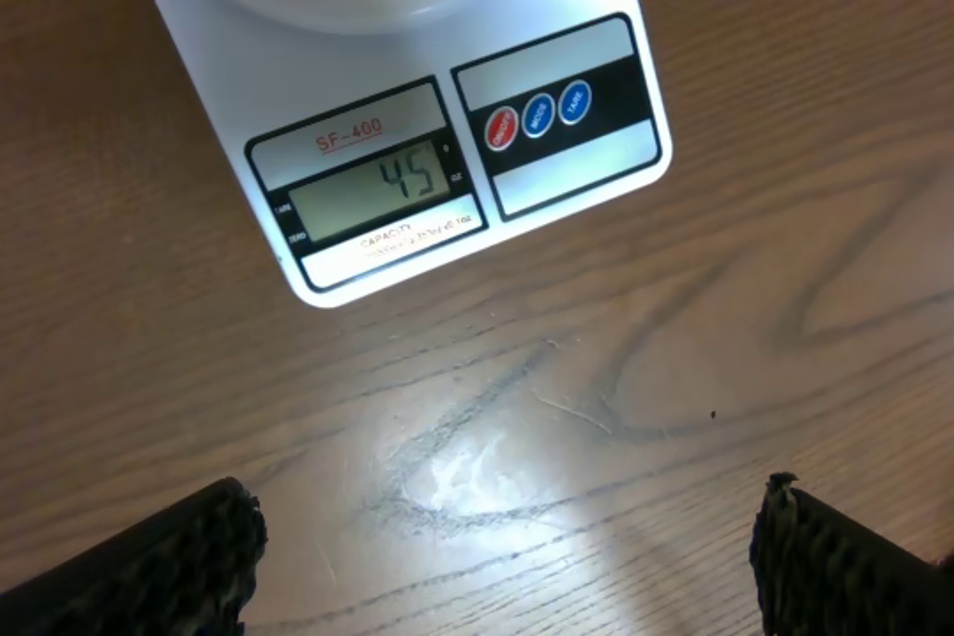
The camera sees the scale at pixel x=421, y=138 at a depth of 19.6 cm.
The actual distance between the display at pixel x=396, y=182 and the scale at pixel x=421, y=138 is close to 1.7 cm.
